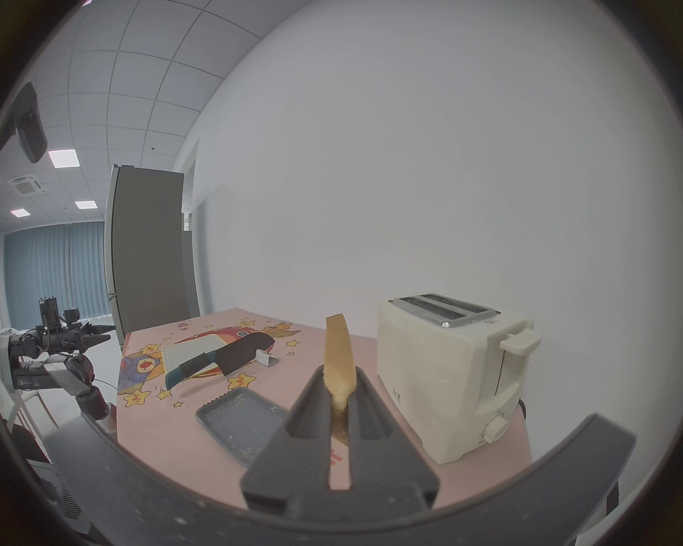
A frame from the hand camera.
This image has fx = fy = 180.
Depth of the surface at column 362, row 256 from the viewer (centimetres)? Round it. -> Approximately 51 centimetres.
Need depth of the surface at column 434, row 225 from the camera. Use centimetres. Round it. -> Approximately 40 centimetres.
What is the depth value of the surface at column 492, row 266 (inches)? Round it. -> Approximately 13 inches.
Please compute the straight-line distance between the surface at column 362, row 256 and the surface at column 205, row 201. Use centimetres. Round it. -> Approximately 136 centimetres.
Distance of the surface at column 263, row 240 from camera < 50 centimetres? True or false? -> False.
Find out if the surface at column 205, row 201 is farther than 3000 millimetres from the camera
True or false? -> False.
